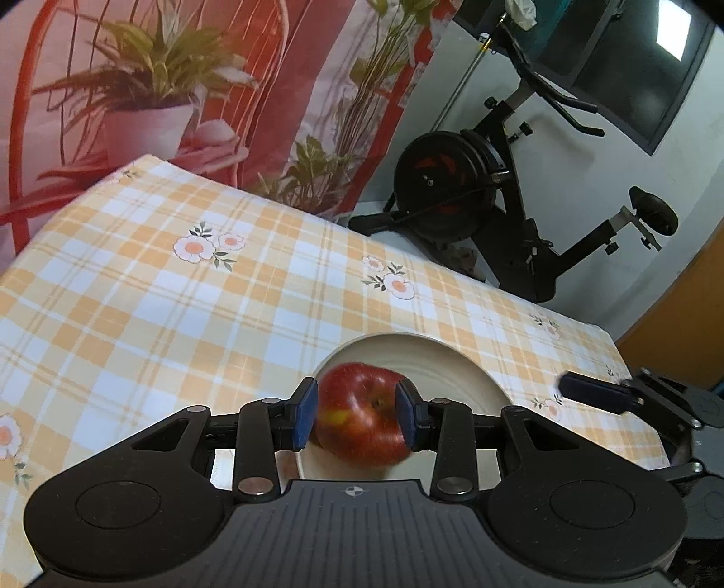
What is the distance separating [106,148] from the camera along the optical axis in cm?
31.6

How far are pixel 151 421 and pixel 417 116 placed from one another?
1.541m

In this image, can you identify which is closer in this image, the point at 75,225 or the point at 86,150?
the point at 75,225

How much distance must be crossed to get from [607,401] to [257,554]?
0.216 meters

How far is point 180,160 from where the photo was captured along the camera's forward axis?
1.419ft

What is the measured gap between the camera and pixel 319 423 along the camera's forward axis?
0.570ft

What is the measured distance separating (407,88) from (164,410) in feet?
2.990

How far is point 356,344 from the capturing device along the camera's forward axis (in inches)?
9.58

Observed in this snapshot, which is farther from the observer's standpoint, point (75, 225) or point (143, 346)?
point (75, 225)

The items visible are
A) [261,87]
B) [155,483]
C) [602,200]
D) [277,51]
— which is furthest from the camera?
[602,200]

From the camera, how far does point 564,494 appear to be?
5.0 cm

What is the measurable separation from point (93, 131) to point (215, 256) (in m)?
0.262

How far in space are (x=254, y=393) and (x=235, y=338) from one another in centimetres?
4.7

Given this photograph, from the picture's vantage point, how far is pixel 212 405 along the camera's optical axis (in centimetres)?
19.5

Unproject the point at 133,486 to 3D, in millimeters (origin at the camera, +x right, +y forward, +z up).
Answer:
(-45, 51, -37)

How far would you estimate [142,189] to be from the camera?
305mm

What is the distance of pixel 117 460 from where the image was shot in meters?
0.058

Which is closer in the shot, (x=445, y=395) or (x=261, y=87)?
(x=445, y=395)

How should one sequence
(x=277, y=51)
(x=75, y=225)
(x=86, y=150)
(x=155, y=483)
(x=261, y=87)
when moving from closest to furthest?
(x=155, y=483), (x=75, y=225), (x=86, y=150), (x=277, y=51), (x=261, y=87)

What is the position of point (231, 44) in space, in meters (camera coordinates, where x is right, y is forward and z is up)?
(-0.172, 0.347, 0.369)

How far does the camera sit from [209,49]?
326 mm

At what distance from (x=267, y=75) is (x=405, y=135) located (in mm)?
1084

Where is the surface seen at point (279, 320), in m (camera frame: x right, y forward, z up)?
(-0.059, 0.265, -0.011)
